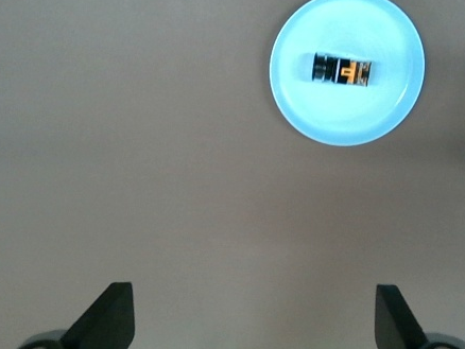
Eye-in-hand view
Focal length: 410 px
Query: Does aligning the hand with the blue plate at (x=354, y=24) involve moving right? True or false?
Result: True.
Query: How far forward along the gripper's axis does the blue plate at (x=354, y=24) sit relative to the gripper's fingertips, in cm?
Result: 34.4 cm.
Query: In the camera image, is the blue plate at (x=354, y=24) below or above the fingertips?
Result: Above.
